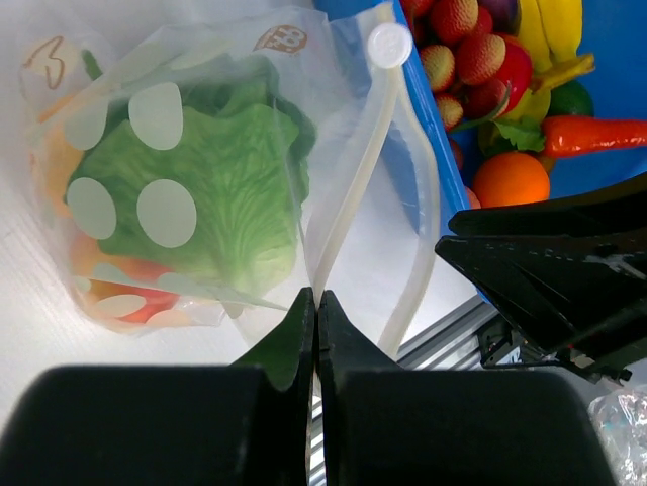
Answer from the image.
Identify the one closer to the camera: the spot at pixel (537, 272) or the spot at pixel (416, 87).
It looks like the spot at pixel (537, 272) is nearer.
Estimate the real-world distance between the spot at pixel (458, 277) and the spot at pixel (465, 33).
roughly 29.0 cm
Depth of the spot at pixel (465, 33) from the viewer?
Looks like 31.3 cm.
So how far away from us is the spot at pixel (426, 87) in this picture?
Approximately 26.2 cm.
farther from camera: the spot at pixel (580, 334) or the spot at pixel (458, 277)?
The spot at pixel (458, 277).
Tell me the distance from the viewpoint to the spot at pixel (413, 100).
Depth: 26.7 cm.
